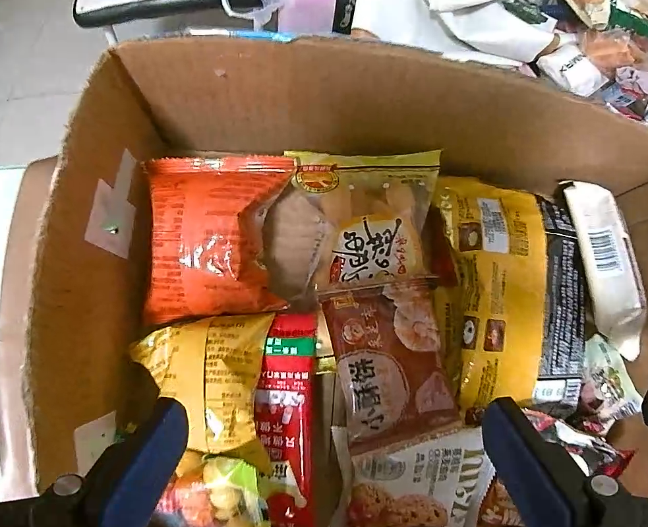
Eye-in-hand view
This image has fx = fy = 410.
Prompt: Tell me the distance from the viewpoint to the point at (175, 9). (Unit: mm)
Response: 613 millimeters

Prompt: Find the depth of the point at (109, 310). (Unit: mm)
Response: 178 millimeters

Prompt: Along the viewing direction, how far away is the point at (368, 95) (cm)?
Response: 17.5 centimeters

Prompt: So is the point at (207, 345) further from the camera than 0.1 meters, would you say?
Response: Yes

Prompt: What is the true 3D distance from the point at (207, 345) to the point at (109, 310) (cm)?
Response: 5.3 centimeters

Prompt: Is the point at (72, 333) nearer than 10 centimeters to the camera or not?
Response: No

